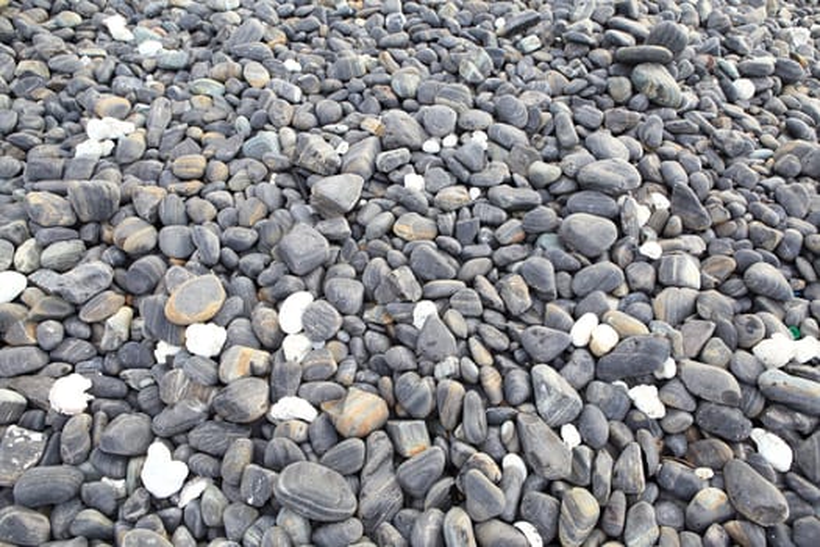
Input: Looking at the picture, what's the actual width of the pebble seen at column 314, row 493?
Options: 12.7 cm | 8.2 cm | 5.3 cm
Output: 5.3 cm
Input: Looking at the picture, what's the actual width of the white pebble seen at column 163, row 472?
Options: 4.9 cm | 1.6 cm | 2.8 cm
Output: 4.9 cm
